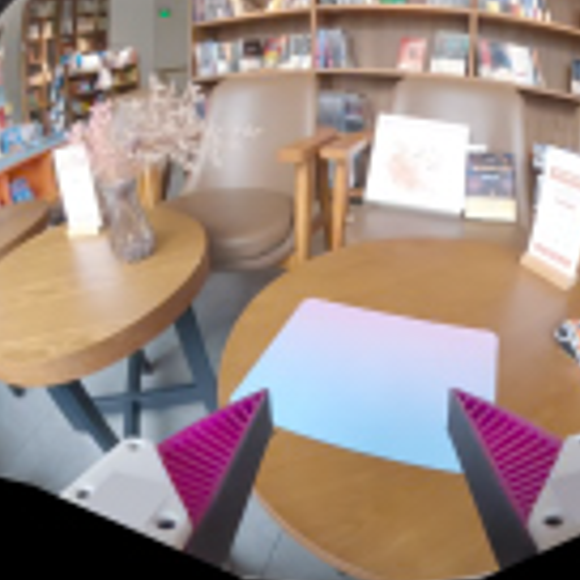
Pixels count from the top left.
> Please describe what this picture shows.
The picture shows a two-fingered gripper in front of a wooden table bearing a pink and blue mat, with chairs, a vase of dried flowers and bookshelves beyond.
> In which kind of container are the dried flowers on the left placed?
Vase
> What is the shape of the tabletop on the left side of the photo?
The tabletop is round.
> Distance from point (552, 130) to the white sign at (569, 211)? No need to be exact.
It comes to 180cm.
